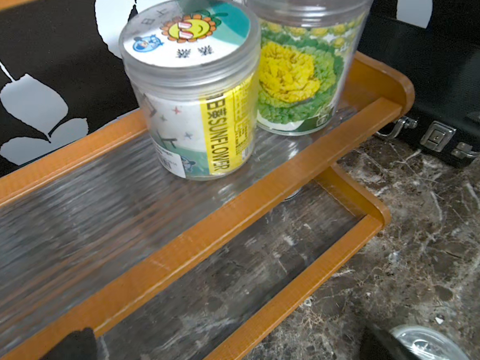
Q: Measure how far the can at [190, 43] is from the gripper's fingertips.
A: 13.5 centimeters
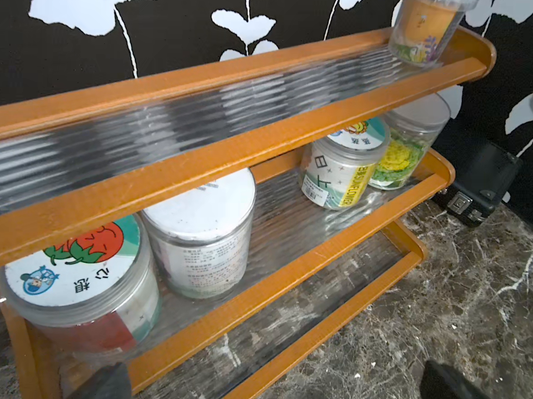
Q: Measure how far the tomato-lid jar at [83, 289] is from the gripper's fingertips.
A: 14.0 centimeters
